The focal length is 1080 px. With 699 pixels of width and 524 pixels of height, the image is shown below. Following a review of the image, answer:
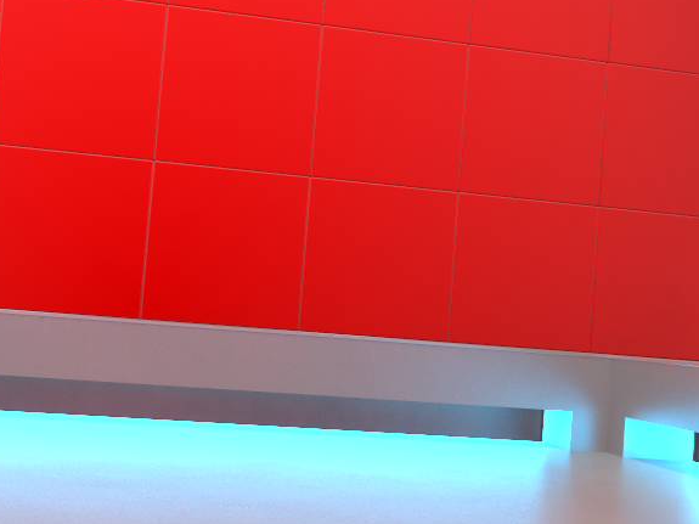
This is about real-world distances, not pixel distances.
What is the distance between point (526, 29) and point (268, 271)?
1208 millimetres

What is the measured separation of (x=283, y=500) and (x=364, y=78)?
214cm

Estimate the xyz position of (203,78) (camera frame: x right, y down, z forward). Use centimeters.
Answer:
(-46, -58, 344)

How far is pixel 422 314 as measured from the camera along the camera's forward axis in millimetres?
3539

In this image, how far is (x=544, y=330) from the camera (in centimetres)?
362

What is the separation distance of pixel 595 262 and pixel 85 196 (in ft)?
5.57

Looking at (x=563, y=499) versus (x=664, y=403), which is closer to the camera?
(x=563, y=499)

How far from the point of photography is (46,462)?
6.06 feet

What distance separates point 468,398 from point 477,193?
1.05m

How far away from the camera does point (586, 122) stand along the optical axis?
3.68m

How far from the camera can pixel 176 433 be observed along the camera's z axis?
2.47 m

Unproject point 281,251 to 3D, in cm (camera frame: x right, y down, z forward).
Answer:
(-22, -4, 346)

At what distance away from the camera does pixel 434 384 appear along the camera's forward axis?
2710 millimetres

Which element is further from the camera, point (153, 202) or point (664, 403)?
point (153, 202)

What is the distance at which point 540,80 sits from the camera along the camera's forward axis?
3.66m

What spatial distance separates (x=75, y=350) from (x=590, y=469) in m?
1.21

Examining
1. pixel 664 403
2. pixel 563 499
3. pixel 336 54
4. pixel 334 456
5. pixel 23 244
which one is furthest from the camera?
pixel 336 54

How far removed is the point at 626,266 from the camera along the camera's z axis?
3.69 metres

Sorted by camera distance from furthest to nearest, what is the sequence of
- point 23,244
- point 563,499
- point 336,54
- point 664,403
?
point 336,54
point 23,244
point 664,403
point 563,499

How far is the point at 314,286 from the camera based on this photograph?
347 centimetres

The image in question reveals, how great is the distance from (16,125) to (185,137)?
51 cm

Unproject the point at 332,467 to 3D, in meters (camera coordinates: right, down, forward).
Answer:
(-0.03, 0.39, 2.07)

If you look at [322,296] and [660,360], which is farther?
[322,296]
